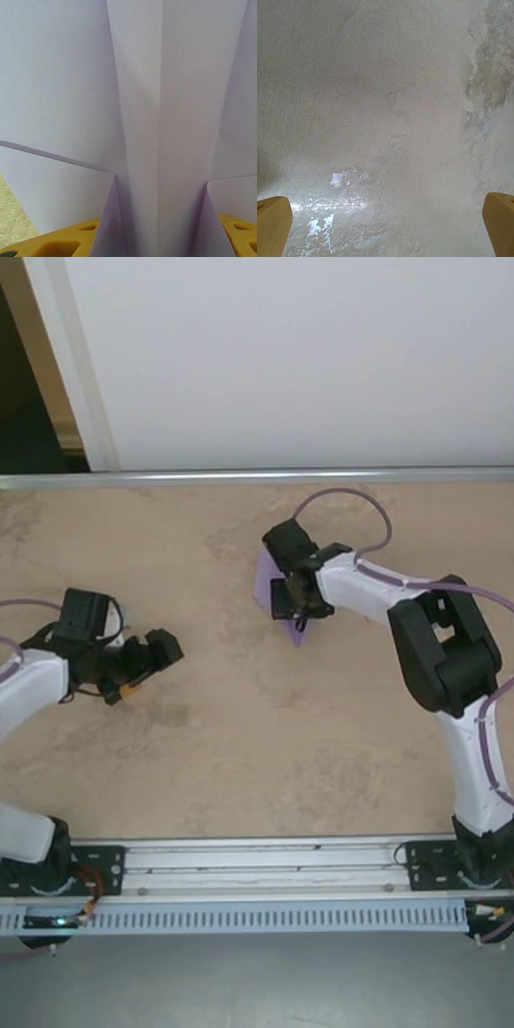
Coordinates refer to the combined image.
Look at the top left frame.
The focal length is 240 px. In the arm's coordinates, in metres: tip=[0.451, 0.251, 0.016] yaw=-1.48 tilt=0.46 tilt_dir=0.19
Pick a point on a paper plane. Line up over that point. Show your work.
Paper plane: at (171, 119)
Spot straight below the gripper: (165, 226)
Gap right in the picture ≈ 0.003 m
Gap up in the picture ≈ 0.042 m
Picture right, in the arm's axes = (cos(yaw), sin(yaw)) = (cos(-1.48), sin(-1.48)) = (0.091, -0.996)
Picture up, in the arm's axes = (-sin(yaw), cos(yaw)) = (0.996, 0.091)
Move = gap right · picture right + gap up · picture up = 0.003 · (0.091, -0.996) + 0.042 · (0.996, 0.091) = (0.042, 0.001) m
New position = tip + move = (0.451, 0.251) + (0.042, 0.001) = (0.493, 0.252) m
Length of the move = √(0.042² + 0.001²) = 0.042 m
Lined up already (within 0.02 m)? 0.042 ≥ 0.02, so no
